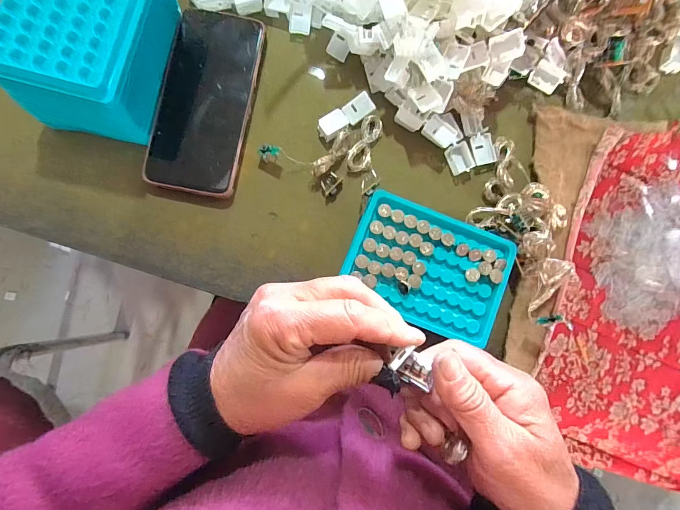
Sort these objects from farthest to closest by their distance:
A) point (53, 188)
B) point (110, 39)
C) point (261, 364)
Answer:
point (53, 188)
point (110, 39)
point (261, 364)

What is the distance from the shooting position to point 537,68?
329 millimetres

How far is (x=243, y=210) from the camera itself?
1.054 ft

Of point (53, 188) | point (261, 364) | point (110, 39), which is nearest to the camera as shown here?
point (261, 364)

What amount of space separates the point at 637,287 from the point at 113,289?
110.2 centimetres

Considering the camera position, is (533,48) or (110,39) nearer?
(110,39)

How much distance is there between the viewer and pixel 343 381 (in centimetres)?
21.2

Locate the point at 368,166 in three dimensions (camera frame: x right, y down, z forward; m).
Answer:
(0.026, -0.080, 0.327)

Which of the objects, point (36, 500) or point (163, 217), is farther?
point (163, 217)

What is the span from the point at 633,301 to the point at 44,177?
52.9 centimetres

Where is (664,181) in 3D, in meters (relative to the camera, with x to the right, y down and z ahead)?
(0.301, -0.068, 0.337)

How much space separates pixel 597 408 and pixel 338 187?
0.294 meters

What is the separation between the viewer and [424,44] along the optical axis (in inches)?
11.51

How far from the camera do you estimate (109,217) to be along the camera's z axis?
0.313 meters

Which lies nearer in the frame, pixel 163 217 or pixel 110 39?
pixel 110 39

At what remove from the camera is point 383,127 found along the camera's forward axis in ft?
1.101

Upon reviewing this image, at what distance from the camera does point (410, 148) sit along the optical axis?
0.339m

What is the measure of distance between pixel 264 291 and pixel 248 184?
146mm

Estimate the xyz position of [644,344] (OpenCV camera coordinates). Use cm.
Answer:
(26.9, 7.9, 32.1)

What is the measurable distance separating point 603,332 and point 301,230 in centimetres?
28.3

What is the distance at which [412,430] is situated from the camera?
0.242 m

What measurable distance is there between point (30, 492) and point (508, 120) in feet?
1.466

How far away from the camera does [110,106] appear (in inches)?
10.15
